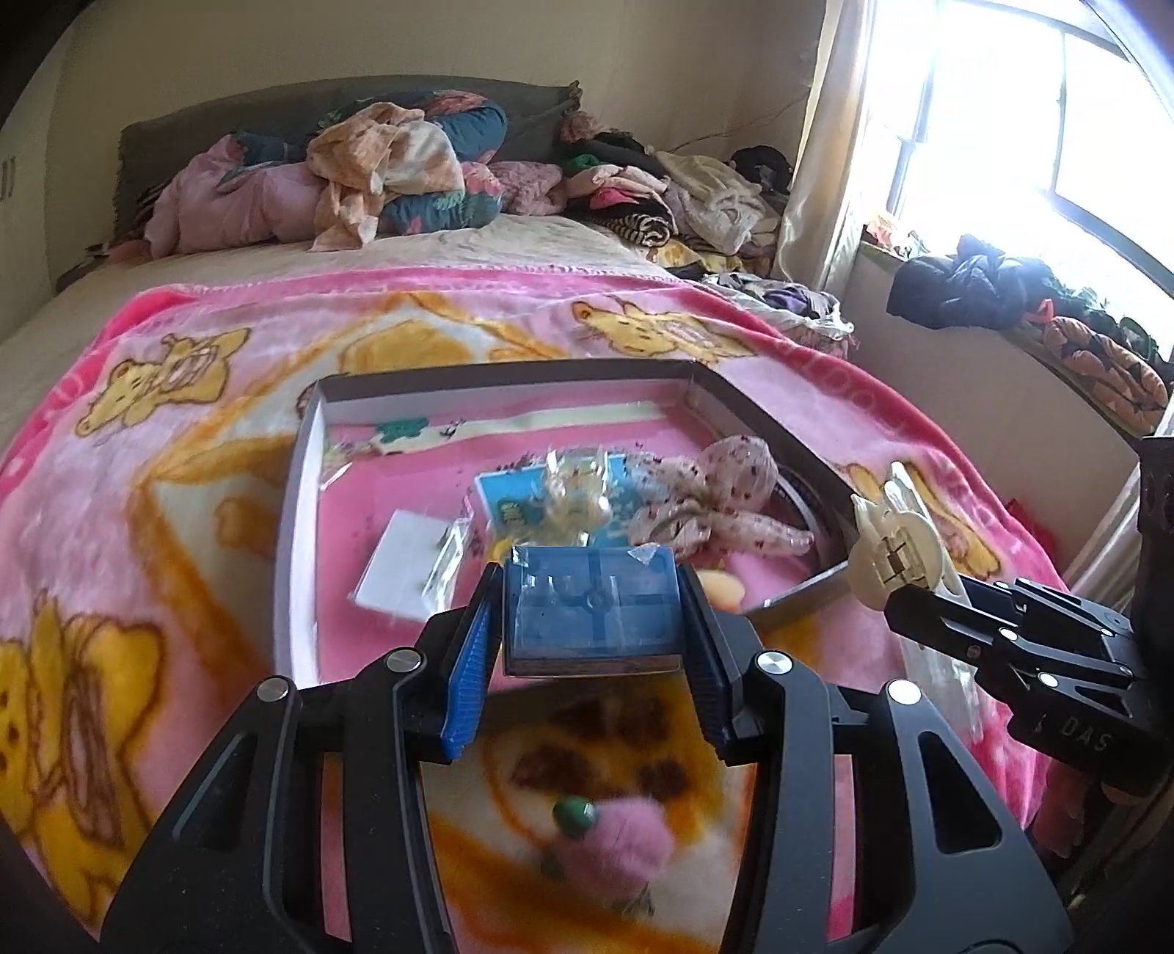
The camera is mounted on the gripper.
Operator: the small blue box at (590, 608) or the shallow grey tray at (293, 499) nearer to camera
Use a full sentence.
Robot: From the camera's viewpoint, the closer of the small blue box at (590, 608) and the shallow grey tray at (293, 499) is the small blue box.
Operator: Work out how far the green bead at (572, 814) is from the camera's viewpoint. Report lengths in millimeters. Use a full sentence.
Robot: The green bead at (572, 814) sits 115 millimeters from the camera.
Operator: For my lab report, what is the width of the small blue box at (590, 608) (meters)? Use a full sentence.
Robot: Measured across, the small blue box at (590, 608) comes to 0.041 meters.
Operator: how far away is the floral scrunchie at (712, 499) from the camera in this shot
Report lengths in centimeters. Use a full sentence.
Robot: The z-distance from the camera to the floral scrunchie at (712, 499) is 24.1 centimeters.
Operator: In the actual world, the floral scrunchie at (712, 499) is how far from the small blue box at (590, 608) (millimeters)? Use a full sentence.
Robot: Measured point to point, the floral scrunchie at (712, 499) and the small blue box at (590, 608) are 159 millimeters apart.
